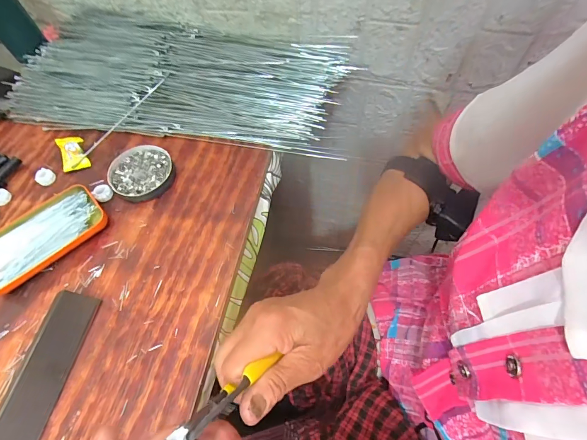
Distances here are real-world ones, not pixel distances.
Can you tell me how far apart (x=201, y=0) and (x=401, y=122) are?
403mm

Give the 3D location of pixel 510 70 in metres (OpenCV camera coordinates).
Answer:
(0.336, -0.231, 0.509)

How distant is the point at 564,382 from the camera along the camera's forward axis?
7.11 inches

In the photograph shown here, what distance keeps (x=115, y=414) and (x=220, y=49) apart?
1.662ft

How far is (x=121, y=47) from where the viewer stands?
0.516 metres

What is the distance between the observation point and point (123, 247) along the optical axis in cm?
39.5

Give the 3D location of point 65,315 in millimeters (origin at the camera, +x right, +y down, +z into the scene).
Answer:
(-238, 100, 344)

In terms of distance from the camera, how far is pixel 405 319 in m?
0.438

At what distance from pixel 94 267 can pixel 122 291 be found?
49mm

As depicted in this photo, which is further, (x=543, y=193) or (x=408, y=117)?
(x=408, y=117)

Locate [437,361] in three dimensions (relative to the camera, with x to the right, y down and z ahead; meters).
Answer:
(0.150, 0.147, 0.343)

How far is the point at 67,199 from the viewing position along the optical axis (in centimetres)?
41.5

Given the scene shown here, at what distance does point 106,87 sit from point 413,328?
560mm

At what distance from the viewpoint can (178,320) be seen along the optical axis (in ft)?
1.150

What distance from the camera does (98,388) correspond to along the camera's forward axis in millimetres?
322

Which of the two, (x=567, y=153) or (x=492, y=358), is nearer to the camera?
(x=567, y=153)

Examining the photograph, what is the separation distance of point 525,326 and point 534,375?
0.028 meters

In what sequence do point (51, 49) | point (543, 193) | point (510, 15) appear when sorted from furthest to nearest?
point (51, 49) → point (510, 15) → point (543, 193)

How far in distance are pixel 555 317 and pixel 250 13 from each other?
54.6cm

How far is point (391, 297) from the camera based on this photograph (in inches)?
18.04

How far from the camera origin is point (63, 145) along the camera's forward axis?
45.8 centimetres

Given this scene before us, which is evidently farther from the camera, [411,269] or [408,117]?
[408,117]

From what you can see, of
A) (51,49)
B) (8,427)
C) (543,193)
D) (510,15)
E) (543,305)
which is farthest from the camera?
(51,49)
